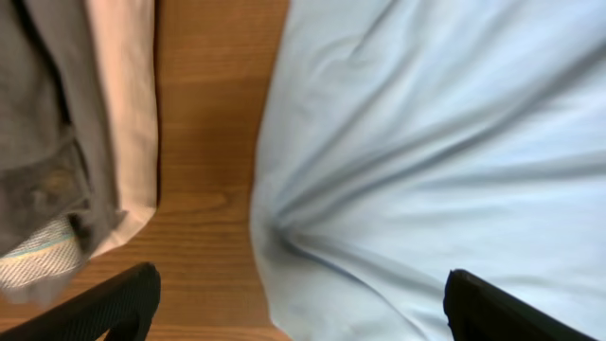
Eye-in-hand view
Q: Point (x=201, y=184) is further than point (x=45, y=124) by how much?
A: 0.092 m
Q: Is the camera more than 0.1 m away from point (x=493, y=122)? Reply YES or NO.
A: YES
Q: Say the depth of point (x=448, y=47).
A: 0.222 m
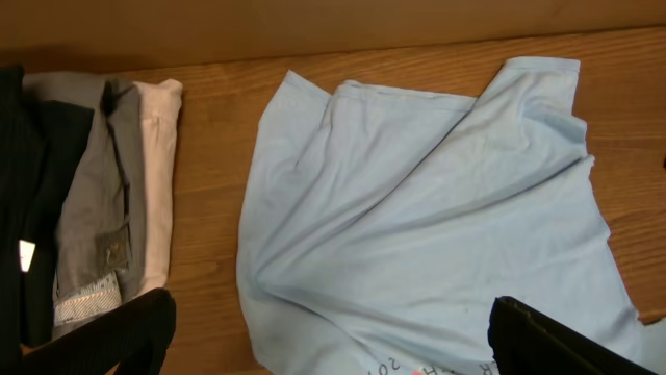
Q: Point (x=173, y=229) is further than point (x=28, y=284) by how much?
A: 0.121 m
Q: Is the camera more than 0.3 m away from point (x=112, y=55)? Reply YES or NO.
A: YES
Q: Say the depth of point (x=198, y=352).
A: 0.377 m
